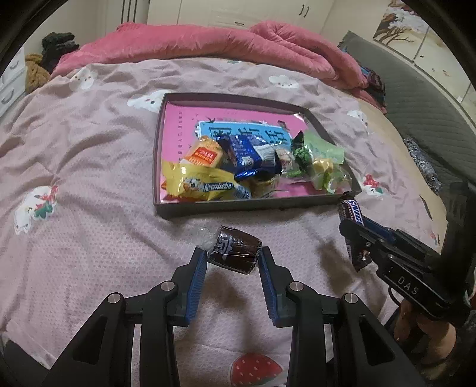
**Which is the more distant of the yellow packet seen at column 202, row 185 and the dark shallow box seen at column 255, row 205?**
the dark shallow box

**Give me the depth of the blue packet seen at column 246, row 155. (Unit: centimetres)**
approximately 19.4cm

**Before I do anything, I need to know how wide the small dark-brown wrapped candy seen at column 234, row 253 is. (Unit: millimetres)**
approximately 28mm

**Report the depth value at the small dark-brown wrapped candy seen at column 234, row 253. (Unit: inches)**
approximately 4.2in

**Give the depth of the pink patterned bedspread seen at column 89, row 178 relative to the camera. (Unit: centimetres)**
approximately 17.9cm

